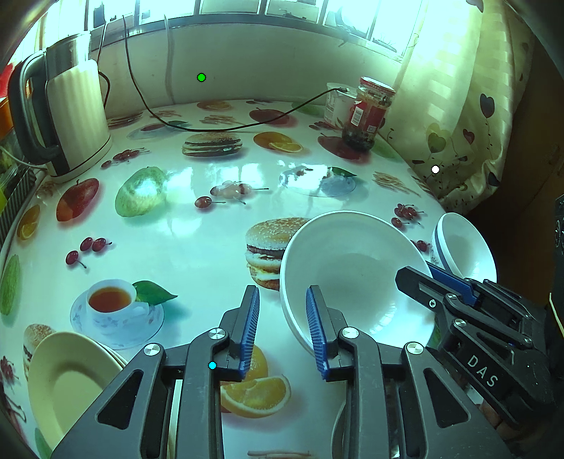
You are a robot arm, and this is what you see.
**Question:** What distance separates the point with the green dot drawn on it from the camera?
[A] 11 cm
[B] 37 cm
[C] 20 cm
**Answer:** [B]

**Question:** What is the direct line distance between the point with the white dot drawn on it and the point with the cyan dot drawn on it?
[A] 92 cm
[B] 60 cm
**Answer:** [B]

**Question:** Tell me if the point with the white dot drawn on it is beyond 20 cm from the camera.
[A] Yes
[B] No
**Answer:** [A]

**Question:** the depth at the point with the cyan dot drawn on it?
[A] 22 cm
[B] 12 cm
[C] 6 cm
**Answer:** [C]

